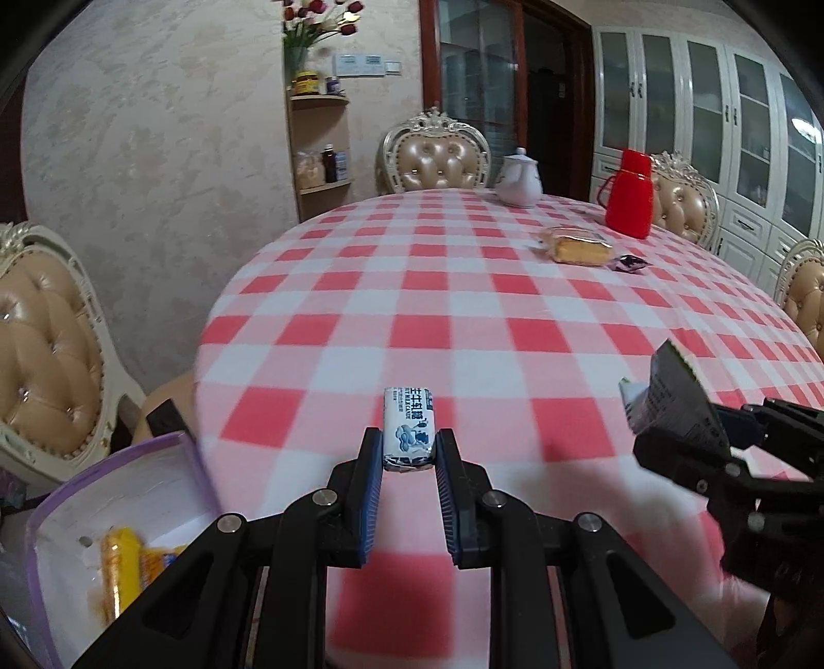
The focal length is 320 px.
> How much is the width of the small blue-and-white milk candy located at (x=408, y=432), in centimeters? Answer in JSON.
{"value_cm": 2.0}
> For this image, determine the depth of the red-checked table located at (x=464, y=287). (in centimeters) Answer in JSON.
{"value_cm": 36.2}
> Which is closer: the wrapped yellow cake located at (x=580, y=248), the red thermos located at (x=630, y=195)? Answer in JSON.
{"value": "wrapped yellow cake"}
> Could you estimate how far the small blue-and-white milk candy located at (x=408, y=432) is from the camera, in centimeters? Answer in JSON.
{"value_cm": 11.9}
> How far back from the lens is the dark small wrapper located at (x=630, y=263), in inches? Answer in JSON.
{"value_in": 16.1}
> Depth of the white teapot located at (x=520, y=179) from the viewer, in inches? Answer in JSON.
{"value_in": 26.4}
